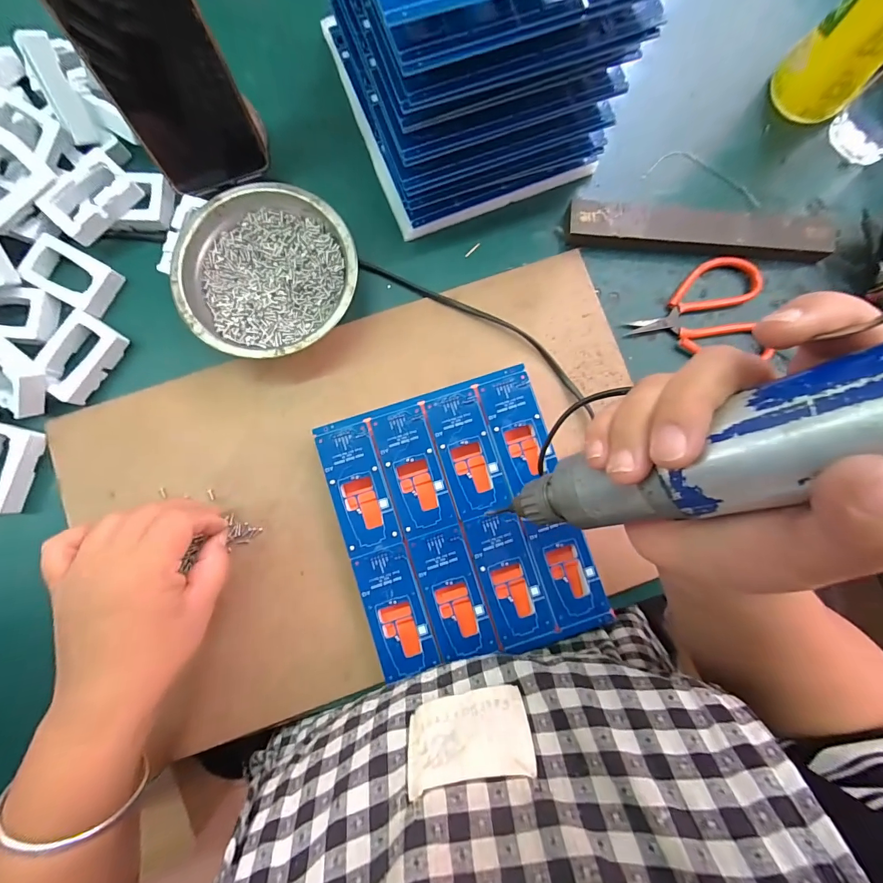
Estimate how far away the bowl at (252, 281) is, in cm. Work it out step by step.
Endpoints: (170, 270), (358, 270)
Actual size ≈ 13.9 cm
Size in the image = 358 - 170 = 188 px
Focal length ≈ 400 px
Distance from the camera = focal length · actual size / size in the image = 400 · 13.9 / 188 = 29.6 cm
